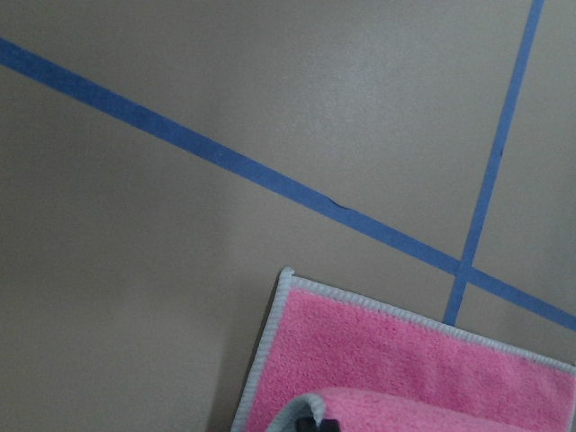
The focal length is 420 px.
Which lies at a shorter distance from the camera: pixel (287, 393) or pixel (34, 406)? pixel (34, 406)
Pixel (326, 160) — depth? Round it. approximately 23 cm
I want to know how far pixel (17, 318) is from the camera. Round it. approximately 17 cm
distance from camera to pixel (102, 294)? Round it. approximately 18 cm
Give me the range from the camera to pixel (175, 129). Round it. approximately 20 cm
